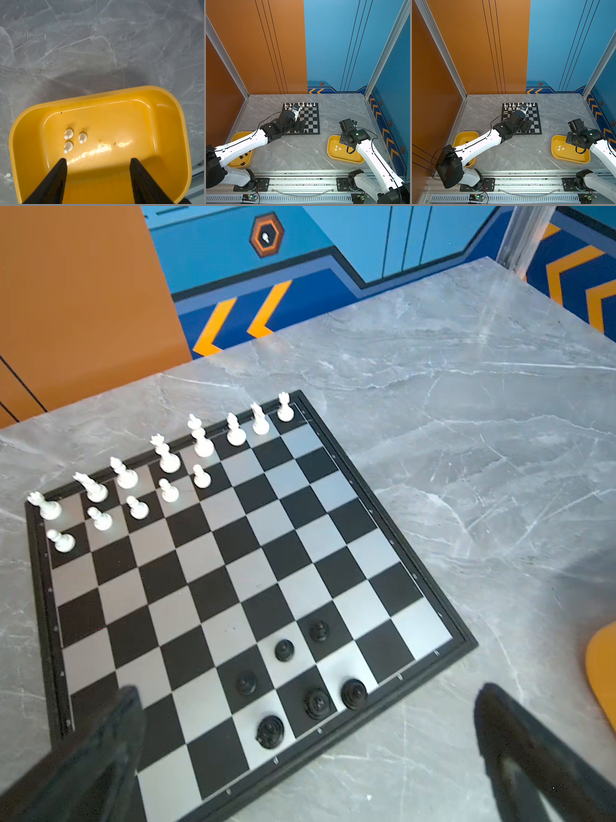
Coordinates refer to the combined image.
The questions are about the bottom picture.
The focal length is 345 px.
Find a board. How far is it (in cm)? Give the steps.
Location: (203, 579)
Endpoints: (128, 489), (311, 758)
Apparent size = sqrt((311 - 128)^2 + (758 - 489)^2) = 325 px
Real size: about 28.4 cm
Distance = focal length * real size / apparent size = 345 * 28.4 / 325 = 30.1 cm
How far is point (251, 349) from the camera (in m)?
0.495
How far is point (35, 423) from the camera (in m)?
0.434
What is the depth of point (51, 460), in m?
0.405
